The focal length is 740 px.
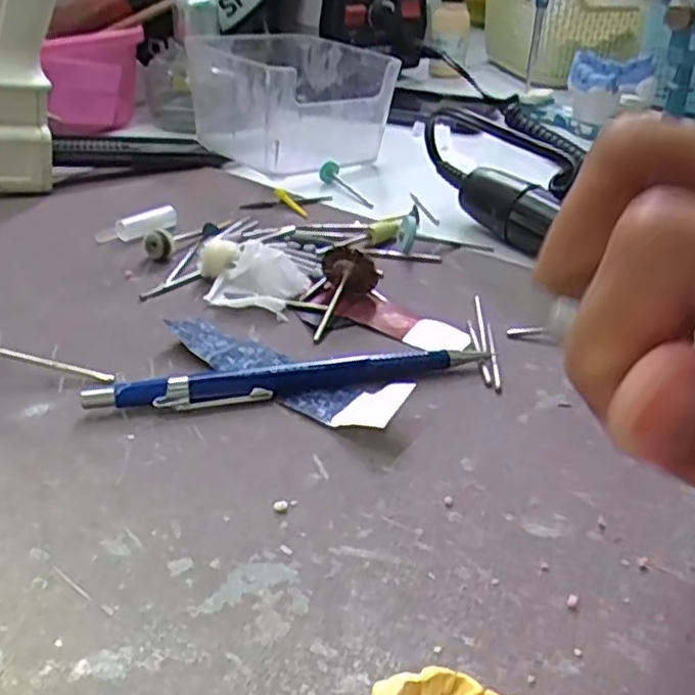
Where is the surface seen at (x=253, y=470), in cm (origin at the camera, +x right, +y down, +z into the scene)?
(-2.7, 3.6, 21.4)

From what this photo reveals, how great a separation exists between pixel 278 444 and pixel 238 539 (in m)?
0.040

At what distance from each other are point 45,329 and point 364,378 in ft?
0.399

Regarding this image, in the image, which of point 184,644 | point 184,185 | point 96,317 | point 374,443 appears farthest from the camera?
point 184,185

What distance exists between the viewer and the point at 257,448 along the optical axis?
0.223m

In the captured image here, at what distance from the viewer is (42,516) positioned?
196 mm

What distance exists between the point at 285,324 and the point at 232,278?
0.039m

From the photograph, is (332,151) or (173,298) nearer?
(173,298)

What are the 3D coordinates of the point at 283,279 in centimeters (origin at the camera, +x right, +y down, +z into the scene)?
(-2.6, -2.8, 30.1)

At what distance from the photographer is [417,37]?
2.135 ft

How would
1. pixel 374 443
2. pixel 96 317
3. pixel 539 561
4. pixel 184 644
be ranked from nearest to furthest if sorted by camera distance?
pixel 184 644 < pixel 539 561 < pixel 374 443 < pixel 96 317

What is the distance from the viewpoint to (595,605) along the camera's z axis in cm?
17.8

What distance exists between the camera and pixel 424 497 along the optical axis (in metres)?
0.207

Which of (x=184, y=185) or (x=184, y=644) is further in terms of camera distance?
(x=184, y=185)

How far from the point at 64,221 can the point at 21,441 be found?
174 millimetres

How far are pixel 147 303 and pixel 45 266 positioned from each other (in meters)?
0.057

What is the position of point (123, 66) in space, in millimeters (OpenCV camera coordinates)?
(-150, -187, 492)

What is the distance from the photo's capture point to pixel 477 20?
2.836 ft

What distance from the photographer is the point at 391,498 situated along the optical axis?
20.7 centimetres

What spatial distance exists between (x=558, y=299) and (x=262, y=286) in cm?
17.9

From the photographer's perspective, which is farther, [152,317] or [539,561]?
[152,317]

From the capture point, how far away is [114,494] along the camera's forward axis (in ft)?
0.671

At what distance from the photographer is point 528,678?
161mm
